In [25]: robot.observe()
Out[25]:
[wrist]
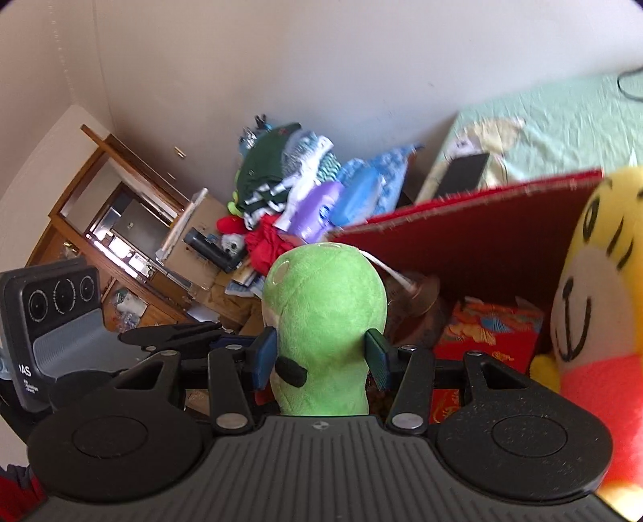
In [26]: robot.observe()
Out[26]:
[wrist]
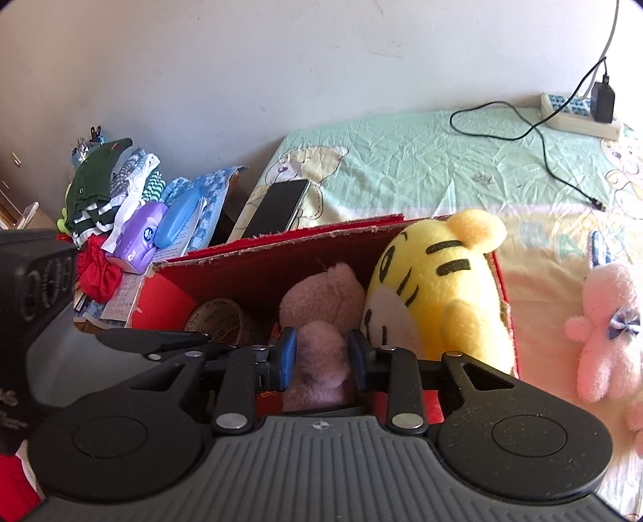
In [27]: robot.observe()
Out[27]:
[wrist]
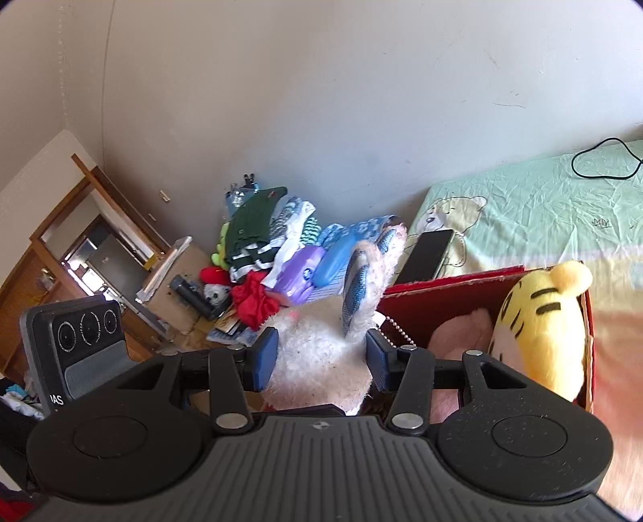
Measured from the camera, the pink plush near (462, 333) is 23.0 cm away.
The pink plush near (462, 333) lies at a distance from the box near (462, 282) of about 4.7 cm.
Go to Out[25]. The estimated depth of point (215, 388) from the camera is 6.8 cm.
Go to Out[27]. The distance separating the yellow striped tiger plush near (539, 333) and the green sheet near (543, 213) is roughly 35.8 cm.
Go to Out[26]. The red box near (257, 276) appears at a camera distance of 25.7 cm.
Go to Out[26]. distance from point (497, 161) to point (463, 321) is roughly 37.4 cm
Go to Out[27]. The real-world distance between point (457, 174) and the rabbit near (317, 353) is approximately 63.9 cm.
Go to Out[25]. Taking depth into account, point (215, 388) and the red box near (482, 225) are 17.1 cm apart.
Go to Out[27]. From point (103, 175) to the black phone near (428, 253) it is 276.4 cm.
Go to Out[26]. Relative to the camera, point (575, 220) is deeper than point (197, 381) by 19.4 cm.
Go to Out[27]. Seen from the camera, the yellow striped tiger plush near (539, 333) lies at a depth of 13.8 cm.
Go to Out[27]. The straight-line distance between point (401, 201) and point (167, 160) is 115.1 cm.
